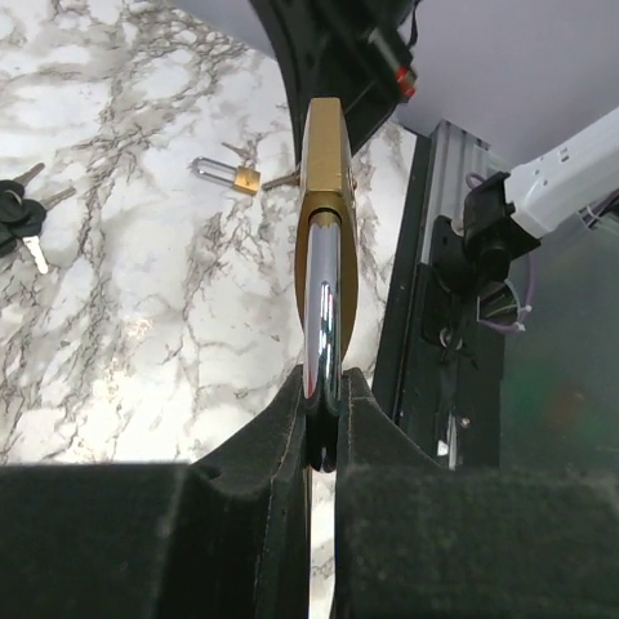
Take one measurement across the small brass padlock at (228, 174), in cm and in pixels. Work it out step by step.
Actual span ≈ 7.6 cm
Opposite edges: (192, 162), (260, 185)
Span in the image = √((260 − 192)² + (185 − 162)²) = 72 px
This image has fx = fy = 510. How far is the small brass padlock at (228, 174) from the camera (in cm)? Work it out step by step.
Distance from the camera = focal length × actual span / span in the image = 510 × 7.6 / 72 = 53.8 cm
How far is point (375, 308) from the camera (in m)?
0.569
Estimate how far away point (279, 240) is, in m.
0.555
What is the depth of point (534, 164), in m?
0.499
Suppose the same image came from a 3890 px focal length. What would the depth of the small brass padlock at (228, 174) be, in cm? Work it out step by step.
Distance from the camera = focal length × actual span / span in the image = 3890 × 7.6 / 72 = 410.6 cm
